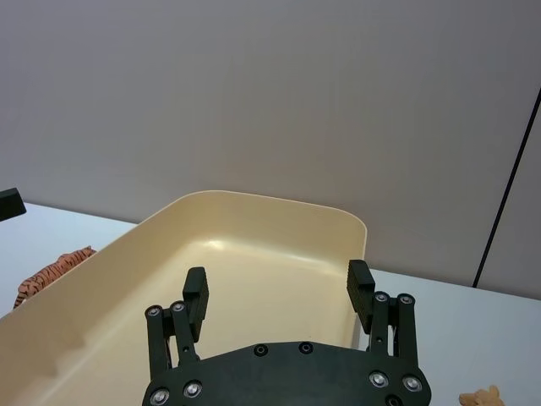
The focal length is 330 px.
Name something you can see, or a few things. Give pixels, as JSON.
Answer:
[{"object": "small tan toy", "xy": [479, 396]}]

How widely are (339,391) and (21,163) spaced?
0.658 meters

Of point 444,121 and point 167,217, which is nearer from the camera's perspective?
point 444,121

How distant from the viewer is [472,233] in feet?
1.238

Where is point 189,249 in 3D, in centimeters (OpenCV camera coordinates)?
(-10.9, 6.3, 45.5)

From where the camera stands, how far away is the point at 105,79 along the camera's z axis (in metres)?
0.438

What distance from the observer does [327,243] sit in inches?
16.77

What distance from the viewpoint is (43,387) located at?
0.913ft

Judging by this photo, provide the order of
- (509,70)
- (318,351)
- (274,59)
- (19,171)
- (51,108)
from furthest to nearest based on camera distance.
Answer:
(19,171), (51,108), (274,59), (509,70), (318,351)

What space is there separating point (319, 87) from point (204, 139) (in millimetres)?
164

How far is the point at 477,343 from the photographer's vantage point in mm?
328

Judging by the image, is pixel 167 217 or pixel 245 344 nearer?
pixel 245 344

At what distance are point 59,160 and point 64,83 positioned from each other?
13.4cm

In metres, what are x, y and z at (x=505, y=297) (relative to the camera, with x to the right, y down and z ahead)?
(0.274, 0.109, 0.383)

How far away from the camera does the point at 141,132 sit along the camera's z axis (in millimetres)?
461

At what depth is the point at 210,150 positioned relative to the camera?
1.442 feet

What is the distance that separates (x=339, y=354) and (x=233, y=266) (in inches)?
13.02

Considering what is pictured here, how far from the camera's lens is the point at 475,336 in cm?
33.7
